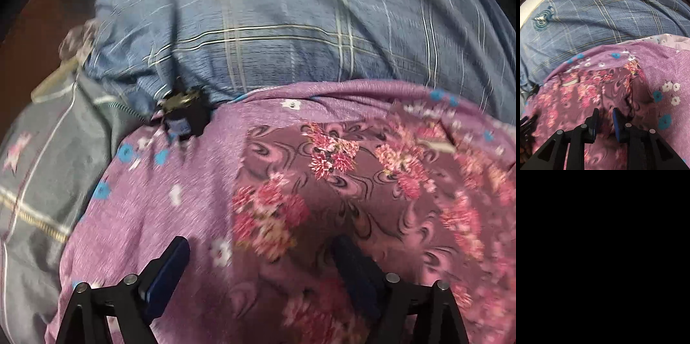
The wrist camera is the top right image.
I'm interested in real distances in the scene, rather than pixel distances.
distance from point (618, 130) to point (642, 103) is roughly 2.5 inches
Point (600, 95) has a depth from the camera of 5.8 inches.
The distance between the lens and point (663, 66) is 5.5 inches.
Point (642, 103) lies at roughly 4.4 inches from the camera.
Point (618, 130) appears at a camera distance of 2.8 inches.
